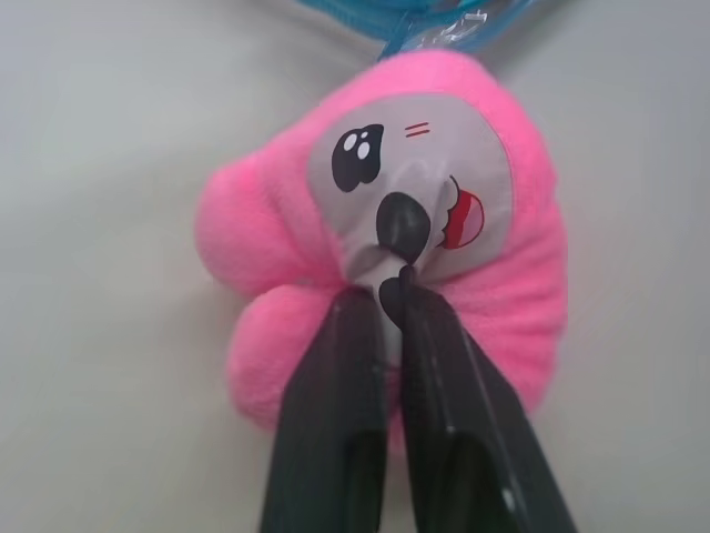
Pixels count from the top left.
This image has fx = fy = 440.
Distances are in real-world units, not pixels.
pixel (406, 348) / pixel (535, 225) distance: 4.6 cm
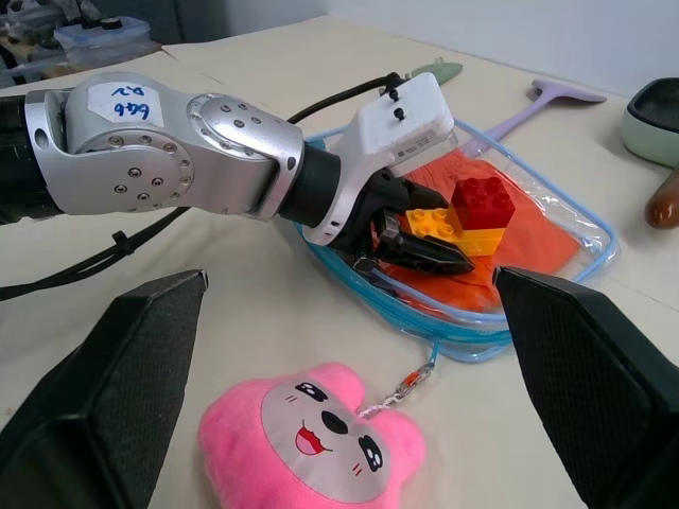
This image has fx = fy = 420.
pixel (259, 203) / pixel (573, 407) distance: 20.5 cm
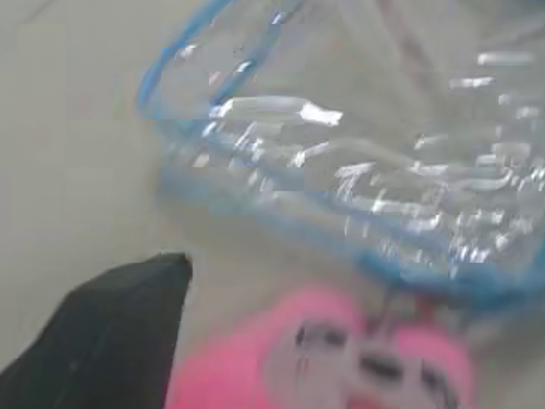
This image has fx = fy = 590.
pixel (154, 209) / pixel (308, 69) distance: 12.0 cm
